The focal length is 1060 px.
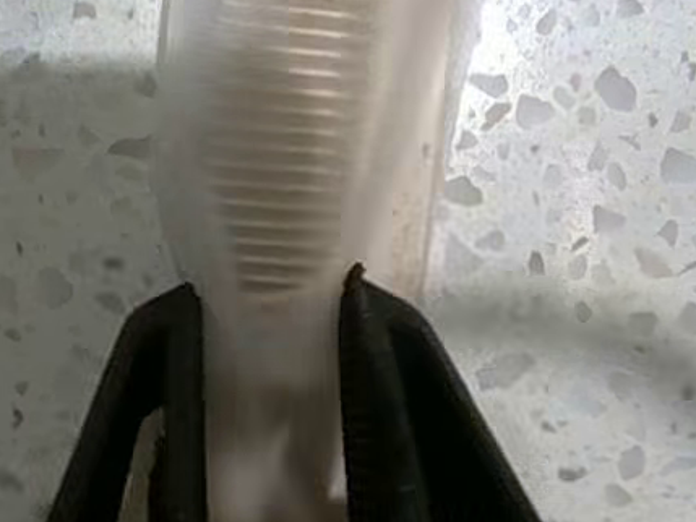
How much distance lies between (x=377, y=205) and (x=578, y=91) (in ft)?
0.09

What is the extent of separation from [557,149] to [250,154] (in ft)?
0.12

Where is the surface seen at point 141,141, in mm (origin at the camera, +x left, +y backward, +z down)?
(25, -127, -14)

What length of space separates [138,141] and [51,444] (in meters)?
0.04

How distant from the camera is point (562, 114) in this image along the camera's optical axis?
132 mm

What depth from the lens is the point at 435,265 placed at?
0.13 metres

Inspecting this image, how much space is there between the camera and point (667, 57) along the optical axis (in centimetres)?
13.3

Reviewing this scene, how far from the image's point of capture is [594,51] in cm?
13.2

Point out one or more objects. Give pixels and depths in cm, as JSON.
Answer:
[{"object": "long whitish packet", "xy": [302, 72], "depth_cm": 12.5}]

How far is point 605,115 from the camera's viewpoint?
0.436 feet

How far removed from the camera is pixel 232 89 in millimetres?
125

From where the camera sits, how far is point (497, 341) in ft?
0.44

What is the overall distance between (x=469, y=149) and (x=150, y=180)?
0.126 feet

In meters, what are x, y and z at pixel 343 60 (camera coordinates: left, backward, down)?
(0.001, -0.125, -0.023)

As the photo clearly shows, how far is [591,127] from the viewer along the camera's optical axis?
133 millimetres
